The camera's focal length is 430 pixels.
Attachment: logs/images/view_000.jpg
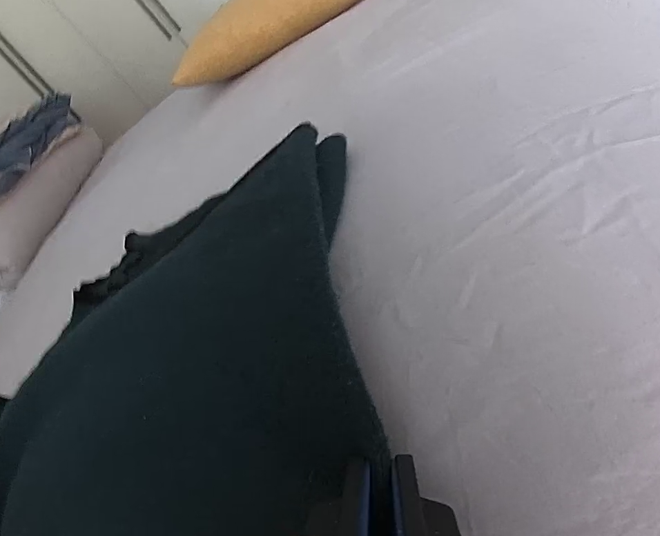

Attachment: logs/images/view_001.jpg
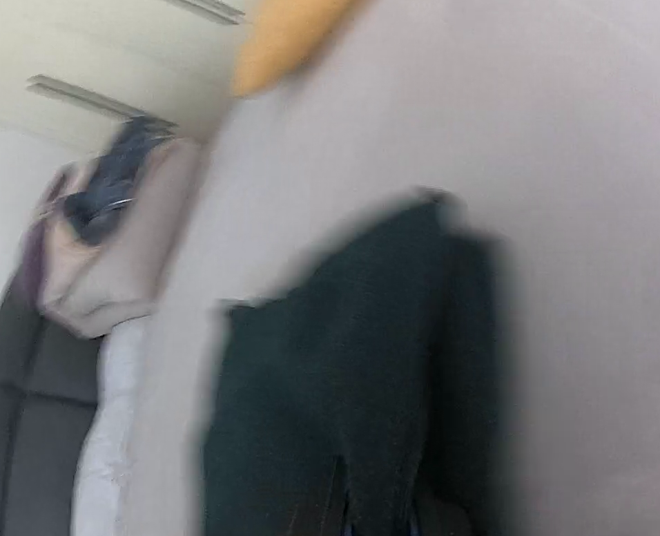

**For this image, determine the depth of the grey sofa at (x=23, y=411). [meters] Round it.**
1.33 meters.

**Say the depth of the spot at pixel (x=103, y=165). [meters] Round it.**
1.30 meters.

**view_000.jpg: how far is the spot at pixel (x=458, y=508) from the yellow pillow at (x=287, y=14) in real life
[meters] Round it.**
0.74 meters.

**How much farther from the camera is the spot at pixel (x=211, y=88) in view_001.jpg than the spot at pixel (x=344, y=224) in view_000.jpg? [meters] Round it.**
2.07 meters.

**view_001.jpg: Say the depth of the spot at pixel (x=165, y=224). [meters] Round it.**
1.37 meters.

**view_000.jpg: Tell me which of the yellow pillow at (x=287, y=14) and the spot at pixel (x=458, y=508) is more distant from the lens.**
The yellow pillow at (x=287, y=14).

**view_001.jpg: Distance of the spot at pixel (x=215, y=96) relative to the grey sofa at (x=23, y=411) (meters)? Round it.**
1.90 meters.

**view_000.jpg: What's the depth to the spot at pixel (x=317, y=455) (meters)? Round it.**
0.14 meters.

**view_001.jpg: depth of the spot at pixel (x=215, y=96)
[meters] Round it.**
2.32 meters.

